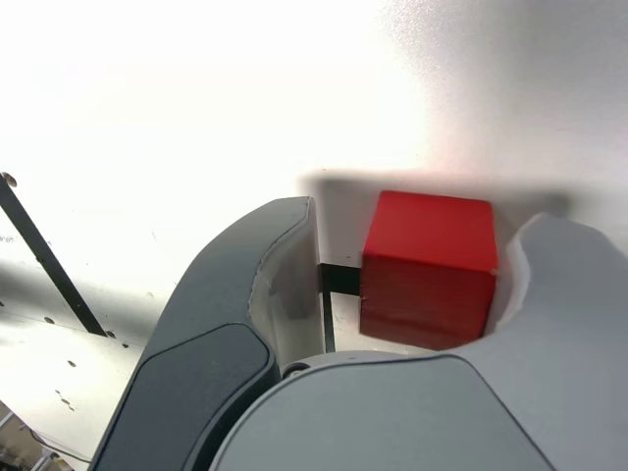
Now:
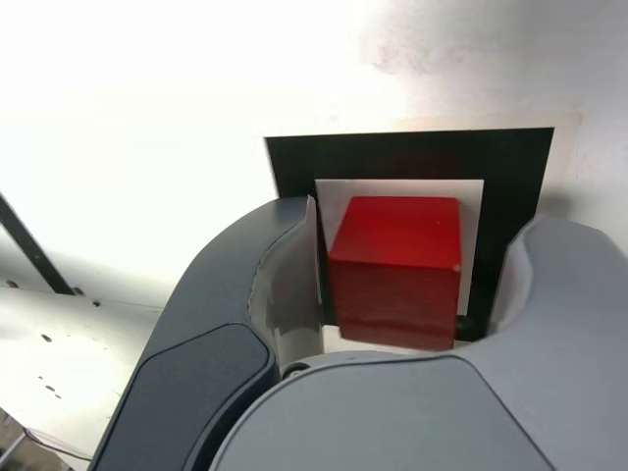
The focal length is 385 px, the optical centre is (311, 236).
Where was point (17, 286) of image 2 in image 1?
[53, 322]
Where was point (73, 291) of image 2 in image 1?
[105, 334]
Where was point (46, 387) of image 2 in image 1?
[62, 400]
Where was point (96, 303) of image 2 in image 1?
[125, 345]
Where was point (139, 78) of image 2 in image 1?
[194, 202]
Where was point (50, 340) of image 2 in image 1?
[74, 366]
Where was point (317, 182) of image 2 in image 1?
[332, 290]
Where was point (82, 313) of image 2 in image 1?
[111, 350]
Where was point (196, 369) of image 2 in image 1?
on the gripper
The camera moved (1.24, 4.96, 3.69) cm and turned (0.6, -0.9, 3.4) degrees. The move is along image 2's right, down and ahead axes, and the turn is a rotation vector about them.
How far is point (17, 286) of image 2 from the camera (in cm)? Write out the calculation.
In image 1: (53, 322)
Lens distortion: small
Corrected for the turn = (53, 322) rotated by (-0.6, 0.9, -3.4) degrees = (67, 340)
Shift in y = 340 - 286 = 54 px
Pixels from centre = 340 - 236 = 104 px
Depth = (focal length * move down - pixels from centre * move ahead) / shift = (385 * 4.96 - 104 * 3.69) / 54 = (1909.6 - 383.76) / 54 = 1525.84 / 54 = 28.3 cm
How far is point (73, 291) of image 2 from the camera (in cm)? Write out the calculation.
In image 1: (105, 334)
Lens distortion: small
Corrected for the turn = (105, 334) rotated by (-0.6, 0.9, -3.4) degrees = (118, 349)
Shift in y = 349 - 291 = 58 px
Pixels from centre = 349 - 236 = 113 px
Depth = (focal length * move down - pixels from centre * move ahead) / shift = (385 * 4.96 - 113 * 3.69) / 58 = (1909.6 - 416.97) / 58 = 1492.63 / 58 = 25.7 cm
